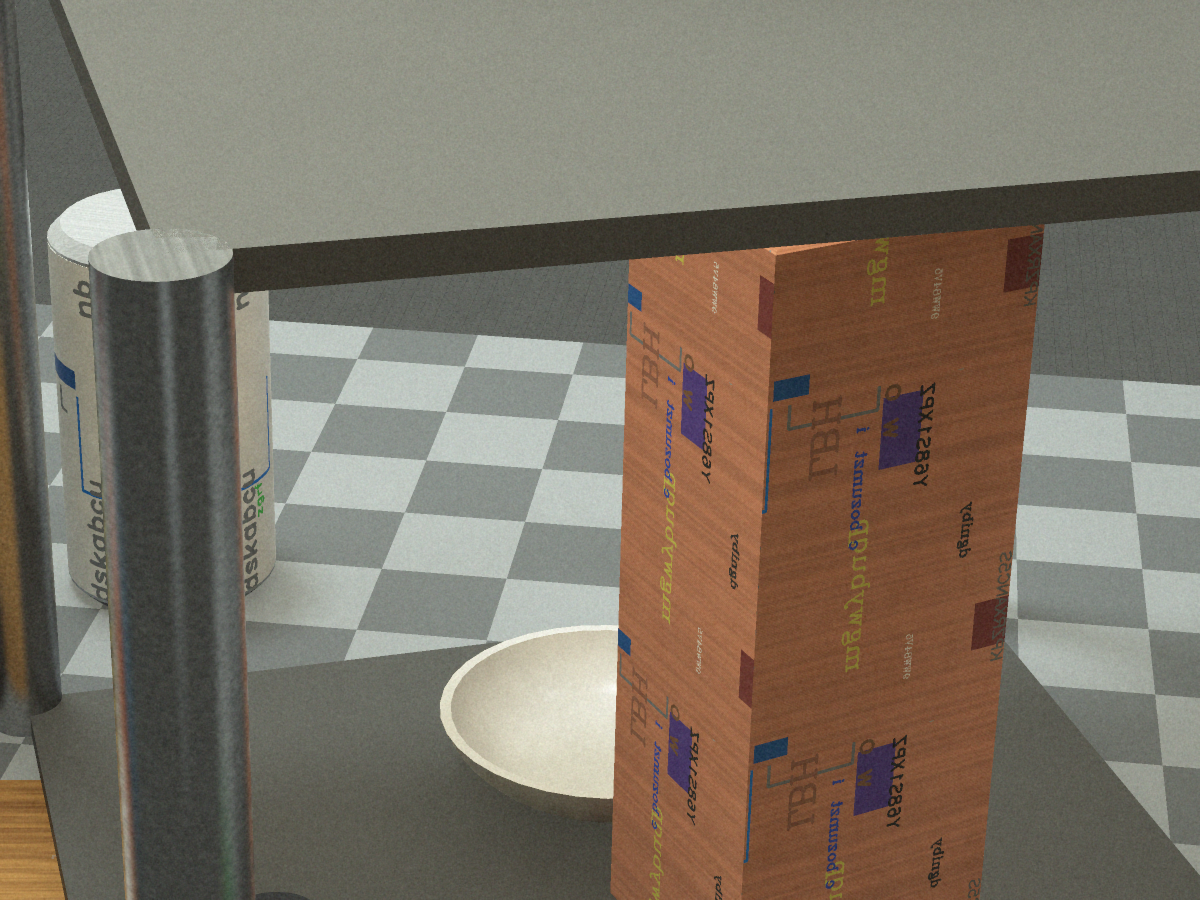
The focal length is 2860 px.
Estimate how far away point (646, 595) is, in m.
0.699
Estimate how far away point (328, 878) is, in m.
0.755
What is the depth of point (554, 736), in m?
0.814
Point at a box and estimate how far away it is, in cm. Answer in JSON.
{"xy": [817, 564], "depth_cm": 65.4}
